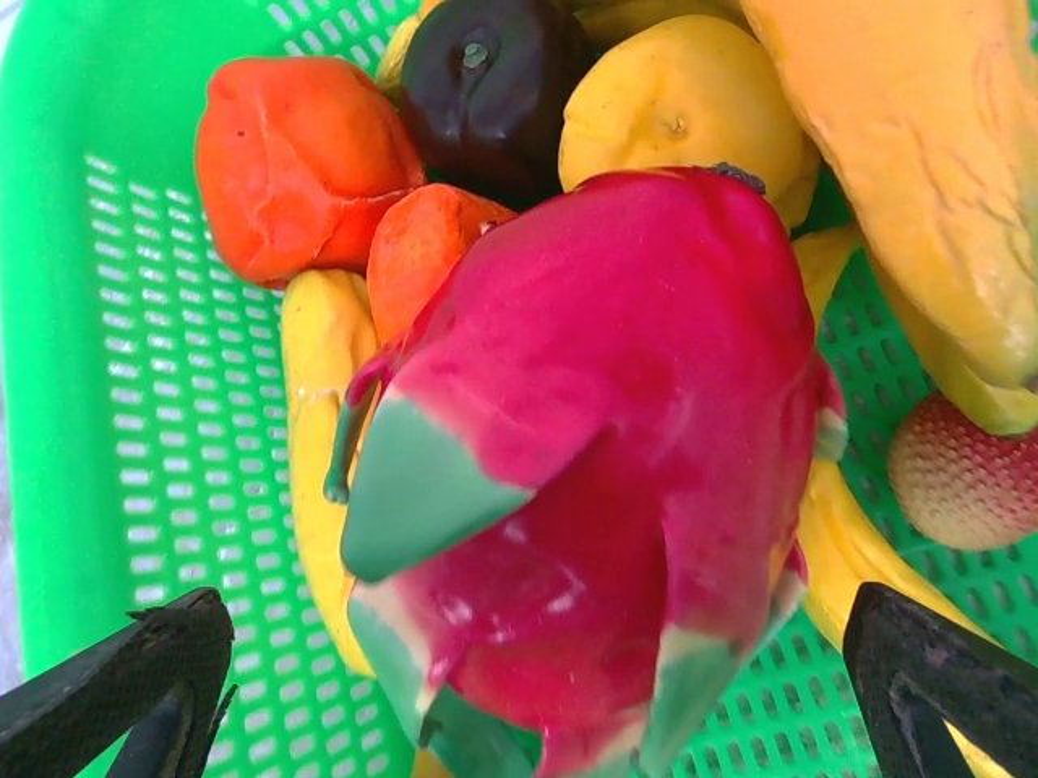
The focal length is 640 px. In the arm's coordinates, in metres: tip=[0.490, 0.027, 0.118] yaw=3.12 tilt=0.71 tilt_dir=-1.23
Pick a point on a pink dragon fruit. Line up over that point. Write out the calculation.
Pink dragon fruit: pixel (617, 454)
Spot straight below the gripper: (551, 614)
Gap right in the image ≈ 0.012 m
Gap up in the image ≈ 0.024 m
Image right, in the arm's axes = (cos(yaw), sin(yaw)) = (cos(3.12), sin(3.12)) = (-1.000, 0.022)
Image up, in the arm's axes = (-sin(yaw), cos(yaw)) = (-0.022, -1.000)
Move = gap right · image right + gap up · image up = 0.012 · (-1.000, 0.022) + 0.024 · (-0.022, -1.000) = (-0.013, -0.024) m
Goal = tip + move = (0.490, 0.027) + (-0.013, -0.024) = (0.477, 0.003) m
Distance to move = √((-0.013)² + (-0.024)²) = 0.027 m
Lined up to begin with (within 0.02 m)? 0.027 ≥ 0.02, so no
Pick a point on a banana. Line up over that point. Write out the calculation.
Banana: pixel (321, 406)
Spot straight below the gripper: (551, 614)
Gap right in the image ≈ -0.082 m
Gap up in the image ≈ 0.047 m
Image right, in the arm's axes = (cos(yaw), sin(yaw)) = (cos(3.12), sin(3.12)) = (-1.000, 0.022)
Image up, in the arm's axes = (-sin(yaw), cos(yaw)) = (-0.022, -1.000)
Move = gap right · image right + gap up · image up = -0.082 · (-1.000, 0.022) + 0.047 · (-0.022, -1.000) = (0.081, -0.049) m
Goal = tip + move = (0.490, 0.027) + (0.081, -0.049) = (0.571, -0.022) m
Distance to move = √(0.081² + (-0.049)²) = 0.095 m
Lined up to begin with (within 0.02 m)? 0.095 ≥ 0.02, so no
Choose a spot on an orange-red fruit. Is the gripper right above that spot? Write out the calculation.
Orange-red fruit: pixel (302, 154)
Spot straight below the gripper: (551, 614)
Gap right in the image ≈ -0.083 m
Gap up in the image ≈ 0.117 m
Image right, in the arm's axes = (cos(yaw), sin(yaw)) = (cos(3.12), sin(3.12)) = (-1.000, 0.022)
Image up, in the arm's axes = (-sin(yaw), cos(yaw)) = (-0.022, -1.000)
Move = gap right · image right + gap up · image up = -0.083 · (-1.000, 0.022) + 0.117 · (-0.022, -1.000) = (0.080, -0.119) m
Goal = tip + move = (0.490, 0.027) + (0.080, -0.119) = (0.570, -0.092) m
Distance to move = √(0.080² + (-0.119)²) = 0.143 m
Lined up (within 0.02 m)? 0.143 ≥ 0.02, so no
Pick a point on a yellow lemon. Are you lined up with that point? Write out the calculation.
Yellow lemon: pixel (691, 107)
Spot straight below the gripper: (551, 614)
Gap right in the image ≈ 0.026 m
Gap up in the image ≈ 0.107 m
Image right, in the arm's axes = (cos(yaw), sin(yaw)) = (cos(3.12), sin(3.12)) = (-1.000, 0.022)
Image up, in the arm's axes = (-sin(yaw), cos(yaw)) = (-0.022, -1.000)
Move = gap right · image right + gap up · image up = 0.026 · (-1.000, 0.022) + 0.107 · (-0.022, -1.000) = (-0.028, -0.106) m
Goal = tip + move = (0.490, 0.027) + (-0.028, -0.106) = (0.462, -0.079) m
Distance to move = √((-0.028)² + (-0.106)²) = 0.110 m
Lined up (within 0.02 m)? 0.110 ≥ 0.02, so no
